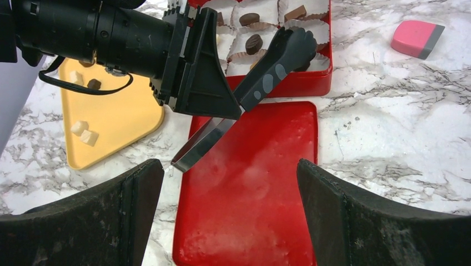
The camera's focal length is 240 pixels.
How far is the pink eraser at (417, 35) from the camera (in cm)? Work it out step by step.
Real size ≈ 4.8 cm
Edge pixels: (411, 55), (422, 21)
Size in pixels = √((422 − 411)² + (55 − 21)²) = 36 px
Distance = focal length × real size ÷ size in pixels = 240 × 4.8 ÷ 36 = 32.0 cm
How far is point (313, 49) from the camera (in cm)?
30.4
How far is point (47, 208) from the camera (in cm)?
7.6
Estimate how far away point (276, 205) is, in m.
0.332
